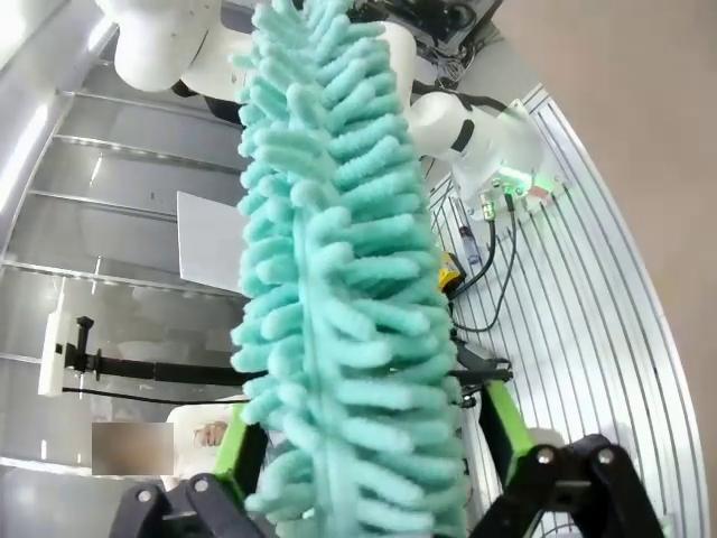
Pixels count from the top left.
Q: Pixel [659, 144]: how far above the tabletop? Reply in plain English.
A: Pixel [659, 144] is 15.0 cm above the tabletop.
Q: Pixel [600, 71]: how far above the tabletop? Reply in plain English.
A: Measured up from the tabletop, pixel [600, 71] is at 14.8 cm.
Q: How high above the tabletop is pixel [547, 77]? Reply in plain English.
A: Measured up from the tabletop, pixel [547, 77] is at 14.4 cm.
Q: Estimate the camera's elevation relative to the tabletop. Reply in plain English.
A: The lens's height over the tabletop is 62.8 cm.
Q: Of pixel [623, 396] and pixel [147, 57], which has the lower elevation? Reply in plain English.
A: The one that's lower is pixel [623, 396].
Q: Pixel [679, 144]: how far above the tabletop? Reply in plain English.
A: Measured up from the tabletop, pixel [679, 144] is at 15.1 cm.
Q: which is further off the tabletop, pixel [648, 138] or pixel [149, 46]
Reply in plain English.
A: The one that's higher is pixel [149, 46].
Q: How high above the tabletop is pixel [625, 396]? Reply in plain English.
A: Measured up from the tabletop, pixel [625, 396] is at 0.0 cm.
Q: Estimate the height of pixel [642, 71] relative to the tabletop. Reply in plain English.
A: Pixel [642, 71] is 15.0 cm above the tabletop.
